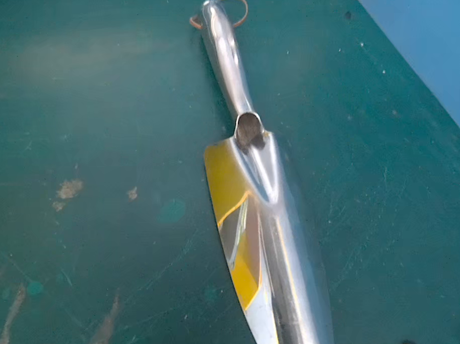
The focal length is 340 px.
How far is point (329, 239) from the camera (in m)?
0.22
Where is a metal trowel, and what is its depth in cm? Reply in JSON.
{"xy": [273, 258], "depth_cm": 19.7}
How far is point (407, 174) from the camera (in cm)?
24.9
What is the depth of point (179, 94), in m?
0.27
